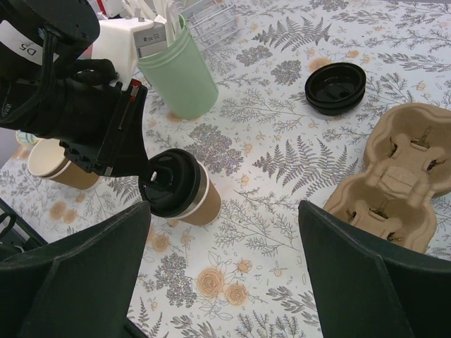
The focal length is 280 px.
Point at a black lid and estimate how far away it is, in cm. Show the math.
Position in the image: (335, 87)
Endpoints: (305, 89), (364, 89)
Apparent size = 364 - 305 = 59 px
Actual size ≈ 8.7 cm
Distance from the camera = focal length * actual size / apparent size = 280 * 8.7 / 59 = 41.3 cm
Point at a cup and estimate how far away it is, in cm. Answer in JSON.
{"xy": [47, 162], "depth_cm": 46.2}
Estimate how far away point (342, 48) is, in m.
0.498
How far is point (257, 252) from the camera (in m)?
0.391
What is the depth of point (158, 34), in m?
0.266
